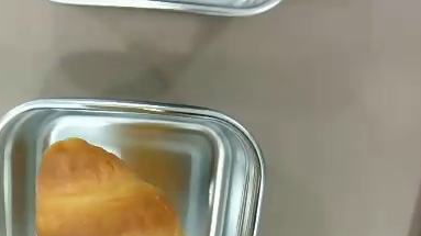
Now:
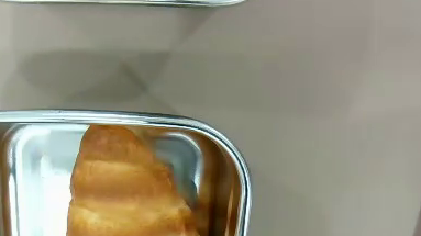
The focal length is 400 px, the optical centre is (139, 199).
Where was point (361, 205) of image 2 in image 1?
[361, 199]
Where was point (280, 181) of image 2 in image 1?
[288, 174]
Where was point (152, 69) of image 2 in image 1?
[177, 70]
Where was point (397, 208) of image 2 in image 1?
[394, 202]
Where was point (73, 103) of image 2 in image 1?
[105, 98]
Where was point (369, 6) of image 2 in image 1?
[371, 19]
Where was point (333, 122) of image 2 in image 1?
[336, 122]
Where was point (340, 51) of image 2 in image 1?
[343, 58]
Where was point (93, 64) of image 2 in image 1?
[125, 63]
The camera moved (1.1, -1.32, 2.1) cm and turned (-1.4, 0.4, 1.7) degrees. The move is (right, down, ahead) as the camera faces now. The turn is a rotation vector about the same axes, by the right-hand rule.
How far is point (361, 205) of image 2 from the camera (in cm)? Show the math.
In image 1: (361, 199)
Lens distortion: too large to triangulate
Estimated depth: about 20.3 cm
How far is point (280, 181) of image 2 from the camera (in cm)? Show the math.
In image 1: (288, 174)
Lens distortion: too large to triangulate
Estimated depth: about 20.2 cm
